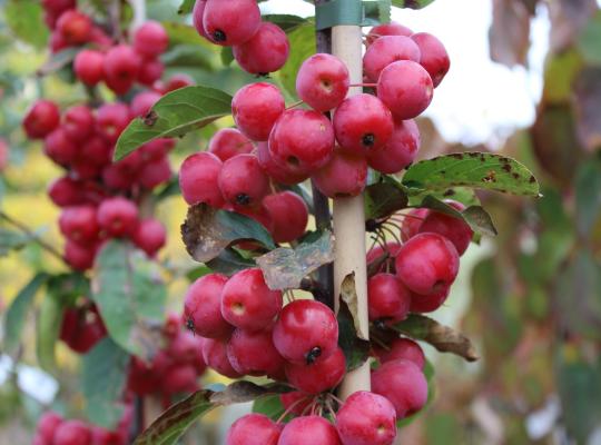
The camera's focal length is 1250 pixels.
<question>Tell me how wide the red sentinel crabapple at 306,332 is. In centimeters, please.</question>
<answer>2.8 cm.</answer>
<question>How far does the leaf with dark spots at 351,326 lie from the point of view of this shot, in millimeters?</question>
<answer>560 mm.</answer>
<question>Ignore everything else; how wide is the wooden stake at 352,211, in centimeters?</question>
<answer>1.2 cm.</answer>
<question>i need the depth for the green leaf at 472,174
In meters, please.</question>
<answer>0.569 m.</answer>
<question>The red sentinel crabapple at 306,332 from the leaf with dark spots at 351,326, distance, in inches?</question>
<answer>1.5 in.</answer>
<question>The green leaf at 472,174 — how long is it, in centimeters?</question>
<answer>5.9 cm.</answer>
